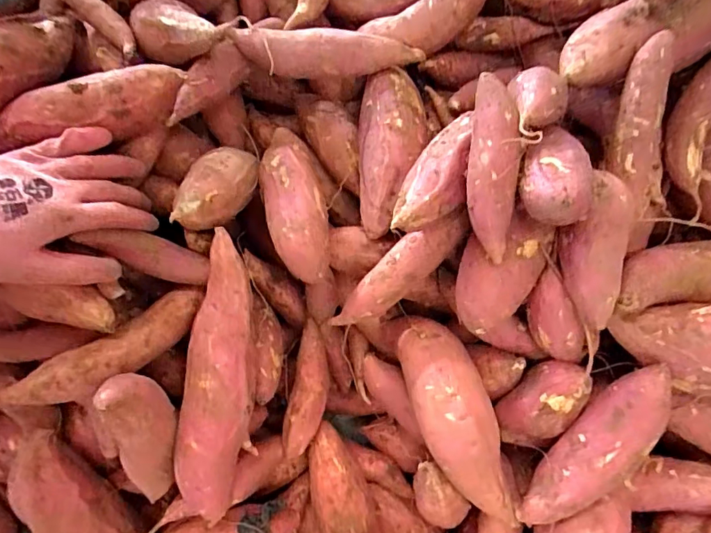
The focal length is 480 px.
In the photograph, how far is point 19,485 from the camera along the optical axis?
39.5 cm

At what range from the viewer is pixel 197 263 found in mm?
418

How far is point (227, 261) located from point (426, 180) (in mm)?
172

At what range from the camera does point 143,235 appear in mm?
399

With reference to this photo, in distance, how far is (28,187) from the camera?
33.8 centimetres

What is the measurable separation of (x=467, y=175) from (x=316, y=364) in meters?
0.228

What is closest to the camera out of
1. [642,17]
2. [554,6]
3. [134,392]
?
[134,392]

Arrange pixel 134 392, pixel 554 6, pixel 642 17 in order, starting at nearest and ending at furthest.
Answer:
pixel 134 392
pixel 642 17
pixel 554 6

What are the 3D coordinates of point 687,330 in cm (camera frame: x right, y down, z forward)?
(25.2, 4.8, 36.1)

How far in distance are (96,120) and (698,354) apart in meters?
0.499

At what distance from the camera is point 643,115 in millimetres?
371

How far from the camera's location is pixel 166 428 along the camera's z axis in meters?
0.374

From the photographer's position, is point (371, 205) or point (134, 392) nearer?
point (134, 392)

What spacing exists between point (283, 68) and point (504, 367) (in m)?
0.335

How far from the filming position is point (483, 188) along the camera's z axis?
349 millimetres

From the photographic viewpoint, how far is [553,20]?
0.432 meters

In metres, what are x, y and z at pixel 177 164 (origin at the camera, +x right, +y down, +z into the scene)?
(-0.171, -0.098, 0.458)

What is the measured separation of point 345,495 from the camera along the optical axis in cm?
45.5

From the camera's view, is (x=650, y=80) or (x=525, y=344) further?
(x=525, y=344)

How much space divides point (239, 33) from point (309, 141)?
0.384 ft

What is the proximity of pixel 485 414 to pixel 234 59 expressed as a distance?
39.7cm

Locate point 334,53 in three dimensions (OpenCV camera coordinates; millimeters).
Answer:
(-19, -187, 420)
